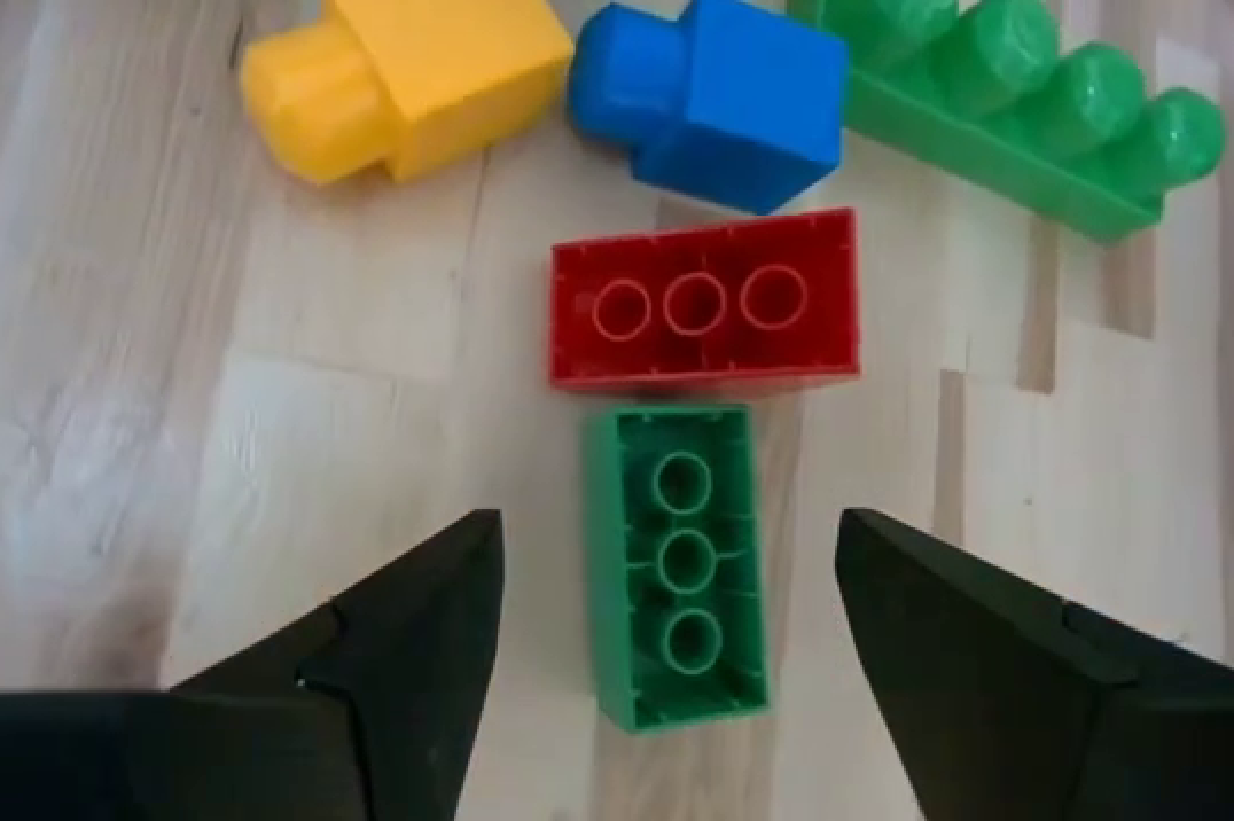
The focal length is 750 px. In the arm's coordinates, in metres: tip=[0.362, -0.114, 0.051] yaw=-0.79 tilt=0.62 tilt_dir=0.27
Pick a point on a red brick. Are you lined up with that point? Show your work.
Red brick: pixel (707, 299)
Where the gripper would land, going straight down: (589, 546)
Error right in the picture ≈ 0.021 m
Error up in the picture ≈ 0.051 m
Picture right, in the arm's axes = (cos(yaw), sin(yaw)) = (cos(-0.79), sin(-0.79)) = (0.704, -0.710)
Picture up, in the arm's axes = (-sin(yaw), cos(yaw)) = (0.710, 0.704)
Move = error right * picture right + error up * picture up = 0.021 * (0.704, -0.710) + 0.051 * (0.710, 0.704) = (0.051, 0.021) m
New position = tip + move = (0.362, -0.114) + (0.051, 0.021) = (0.413, -0.093) m
Distance to move = sqrt(0.051^2 + 0.021^2) = 0.055 m
Lined up (within 0.02 m)? 0.055 >= 0.02, so no
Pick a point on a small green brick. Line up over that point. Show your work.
Small green brick: pixel (677, 595)
Where the gripper would land, going straight down: (589, 546)
Error right in the picture ≈ 0.018 m
Error up in the picture ≈ -0.010 m
Picture right, in the arm's axes = (cos(yaw), sin(yaw)) = (cos(-0.79), sin(-0.79)) = (0.704, -0.710)
Picture up, in the arm's axes = (-sin(yaw), cos(yaw)) = (0.710, 0.704)
Move = error right * picture right + error up * picture up = 0.018 * (0.704, -0.710) + (-0.010) * (0.710, 0.704) = (0.006, -0.020) m
New position = tip + move = (0.362, -0.114) + (0.006, -0.020) = (0.368, -0.134) m
Distance to move = sqrt(0.006^2 + (-0.020)^2) = 0.021 m
Lined up already (within 0.02 m)? 0.021 >= 0.02, so no
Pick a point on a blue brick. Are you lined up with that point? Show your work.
Blue brick: pixel (714, 95)
Where the gripper would land, going straight down: (589, 546)
Error right in the picture ≈ 0.019 m
Error up in the picture ≈ 0.093 m
Picture right, in the arm's axes = (cos(yaw), sin(yaw)) = (cos(-0.79), sin(-0.79)) = (0.704, -0.710)
Picture up, in the arm's axes = (-sin(yaw), cos(yaw)) = (0.710, 0.704)
Move = error right * picture right + error up * picture up = 0.019 * (0.704, -0.710) + 0.093 * (0.710, 0.704) = (0.079, 0.052) m
New position = tip + move = (0.362, -0.114) + (0.079, 0.052) = (0.441, -0.062) m
Distance to move = sqrt(0.079^2 + 0.052^2) = 0.095 m
Lined up (within 0.02 m)? 0.095 >= 0.02, so no
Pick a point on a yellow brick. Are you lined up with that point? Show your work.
Yellow brick: pixel (409, 85)
Where the gripper would land, going straight down: (589, 546)
Error right in the picture ≈ -0.042 m
Error up in the picture ≈ 0.081 m
Picture right, in the arm's axes = (cos(yaw), sin(yaw)) = (cos(-0.79), sin(-0.79)) = (0.704, -0.710)
Picture up, in the arm's axes = (-sin(yaw), cos(yaw)) = (0.710, 0.704)
Move = error right * picture right + error up * picture up = -0.042 * (0.704, -0.710) + 0.081 * (0.710, 0.704) = (0.028, 0.087) m
New position = tip + move = (0.362, -0.114) + (0.028, 0.087) = (0.390, -0.027) m
Distance to move = sqrt(0.028^2 + 0.087^2) = 0.091 m
Lined up (within 0.02 m)? 0.091 >= 0.02, so no
